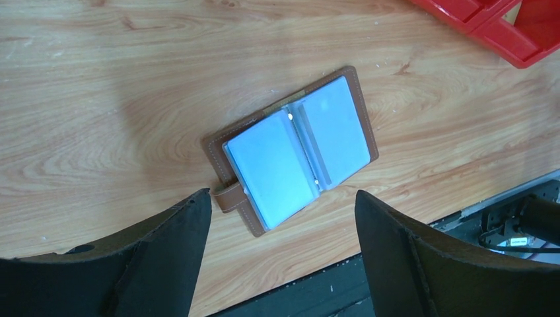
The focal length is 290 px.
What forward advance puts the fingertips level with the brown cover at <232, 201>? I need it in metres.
0.04 m.

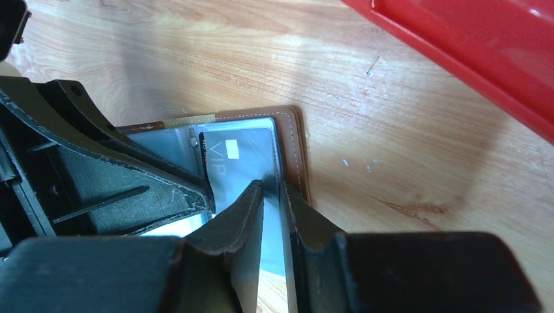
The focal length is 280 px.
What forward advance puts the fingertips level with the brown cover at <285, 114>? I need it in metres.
0.02 m.

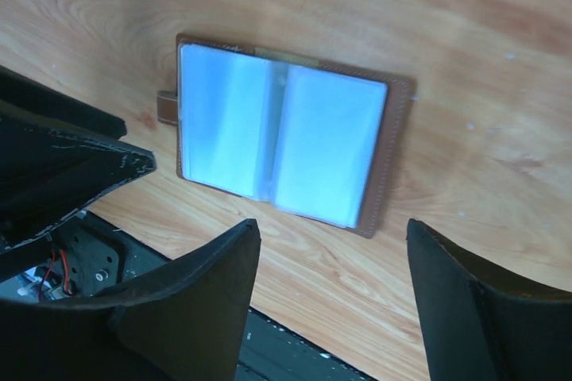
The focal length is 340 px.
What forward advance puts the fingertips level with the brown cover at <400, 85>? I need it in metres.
0.09 m.

